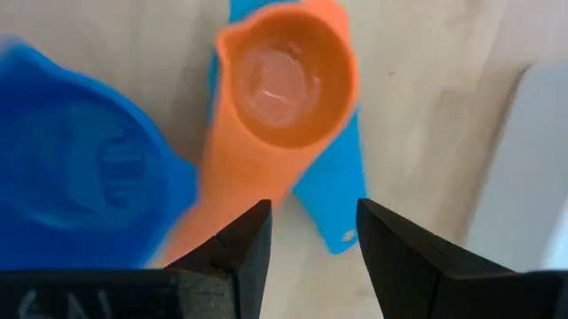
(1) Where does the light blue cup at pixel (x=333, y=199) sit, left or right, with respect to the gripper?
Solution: Right.
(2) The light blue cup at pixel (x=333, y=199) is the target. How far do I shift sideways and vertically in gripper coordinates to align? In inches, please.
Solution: Go 0.7 in to the right and 1.1 in down.
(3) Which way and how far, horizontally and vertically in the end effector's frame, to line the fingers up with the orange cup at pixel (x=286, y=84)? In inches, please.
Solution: In gripper coordinates, pointing the fingers straight at the orange cup at pixel (x=286, y=84) calls for a shift of 0.4 in to the left and 1.7 in up.
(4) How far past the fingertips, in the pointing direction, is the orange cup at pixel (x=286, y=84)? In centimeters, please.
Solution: Around 4.7 cm to go.
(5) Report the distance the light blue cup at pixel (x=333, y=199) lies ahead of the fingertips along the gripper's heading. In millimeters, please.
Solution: 60 mm forward.
